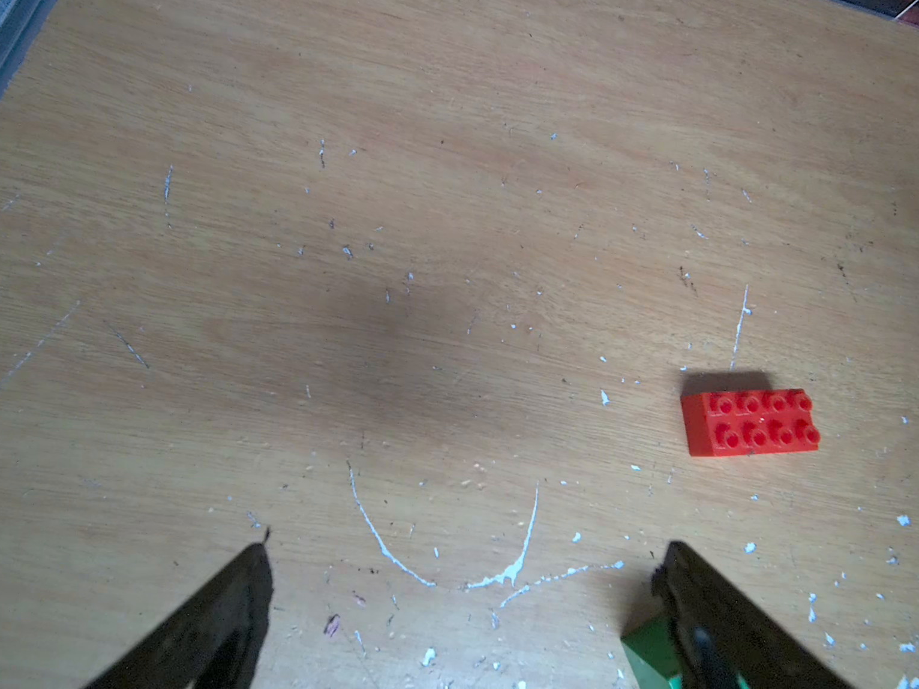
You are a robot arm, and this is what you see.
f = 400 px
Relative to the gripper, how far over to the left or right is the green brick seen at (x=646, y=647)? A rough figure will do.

right 9 cm

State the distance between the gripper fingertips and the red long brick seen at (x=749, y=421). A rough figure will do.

20 cm

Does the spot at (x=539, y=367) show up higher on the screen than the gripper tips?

yes

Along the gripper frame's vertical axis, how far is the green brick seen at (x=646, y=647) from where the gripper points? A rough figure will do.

down 12 cm

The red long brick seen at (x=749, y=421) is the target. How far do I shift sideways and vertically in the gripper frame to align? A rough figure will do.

right 16 cm, down 5 cm

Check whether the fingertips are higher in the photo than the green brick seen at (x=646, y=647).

yes

